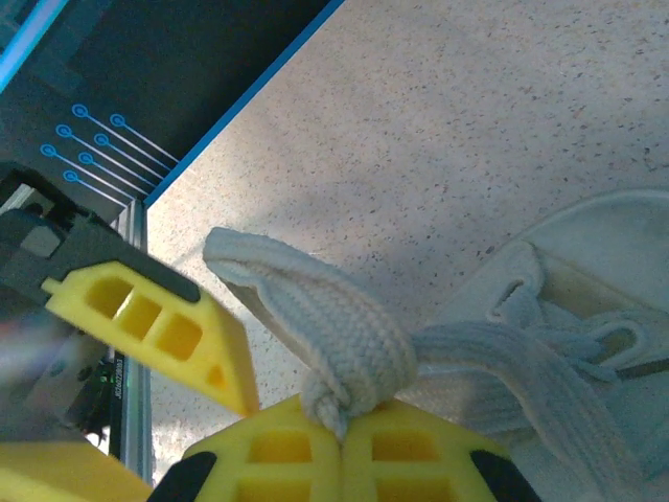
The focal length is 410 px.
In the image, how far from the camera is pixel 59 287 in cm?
10.9

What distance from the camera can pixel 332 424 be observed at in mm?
71

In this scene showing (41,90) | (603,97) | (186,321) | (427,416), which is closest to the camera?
(427,416)

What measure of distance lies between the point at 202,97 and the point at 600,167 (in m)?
0.516

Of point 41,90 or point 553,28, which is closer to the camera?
point 553,28

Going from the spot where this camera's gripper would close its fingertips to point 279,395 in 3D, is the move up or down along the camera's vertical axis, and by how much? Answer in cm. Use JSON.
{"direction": "down", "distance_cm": 5.9}

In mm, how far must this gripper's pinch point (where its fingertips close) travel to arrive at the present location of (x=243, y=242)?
45

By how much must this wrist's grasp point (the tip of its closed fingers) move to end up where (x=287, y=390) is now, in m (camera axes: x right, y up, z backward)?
(-0.033, -0.054, -0.176)

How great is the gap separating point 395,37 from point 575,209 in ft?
0.966

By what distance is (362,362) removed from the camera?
0.073 metres

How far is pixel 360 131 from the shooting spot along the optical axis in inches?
13.72

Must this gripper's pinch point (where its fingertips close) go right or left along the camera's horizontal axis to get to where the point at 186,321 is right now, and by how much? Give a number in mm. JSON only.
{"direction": "left", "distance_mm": 43}

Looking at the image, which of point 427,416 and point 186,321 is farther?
point 186,321

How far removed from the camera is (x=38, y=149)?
0.539m

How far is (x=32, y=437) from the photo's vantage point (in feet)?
0.398

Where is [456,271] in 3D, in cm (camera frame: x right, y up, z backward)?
(6.8, -0.9, -23.3)

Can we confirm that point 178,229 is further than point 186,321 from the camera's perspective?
Yes

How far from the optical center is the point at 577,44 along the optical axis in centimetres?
25.1

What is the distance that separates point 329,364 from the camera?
0.074 meters

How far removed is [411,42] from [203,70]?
314mm

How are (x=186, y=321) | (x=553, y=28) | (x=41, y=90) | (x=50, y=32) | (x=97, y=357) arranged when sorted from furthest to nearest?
(x=41, y=90), (x=50, y=32), (x=553, y=28), (x=97, y=357), (x=186, y=321)

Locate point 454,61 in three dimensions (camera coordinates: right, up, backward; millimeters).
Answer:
(91, 150, -314)

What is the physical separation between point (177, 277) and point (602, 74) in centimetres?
25.3

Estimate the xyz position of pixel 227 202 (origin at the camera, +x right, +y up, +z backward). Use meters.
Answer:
(-0.116, 0.056, -0.435)

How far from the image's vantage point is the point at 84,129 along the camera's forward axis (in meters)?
0.542

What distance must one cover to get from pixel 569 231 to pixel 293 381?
0.189 metres

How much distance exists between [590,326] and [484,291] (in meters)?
0.076
